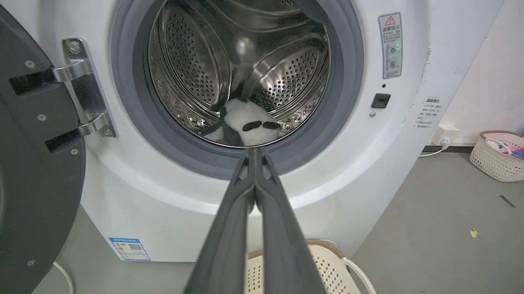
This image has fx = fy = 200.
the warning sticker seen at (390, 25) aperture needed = 2.6 centimeters
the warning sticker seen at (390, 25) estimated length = 8.0 centimeters
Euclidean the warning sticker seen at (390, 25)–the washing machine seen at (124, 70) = 34.0 centimeters
